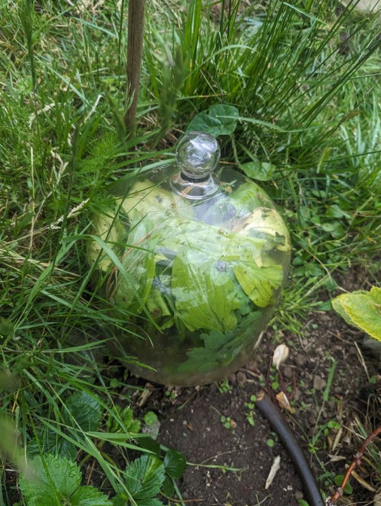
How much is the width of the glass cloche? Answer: 25 centimeters.
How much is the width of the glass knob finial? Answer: 5 centimeters.
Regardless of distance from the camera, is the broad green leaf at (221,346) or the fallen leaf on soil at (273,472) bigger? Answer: The broad green leaf.
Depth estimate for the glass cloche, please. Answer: 83 centimeters.
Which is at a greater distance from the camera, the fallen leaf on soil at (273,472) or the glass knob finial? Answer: The fallen leaf on soil.
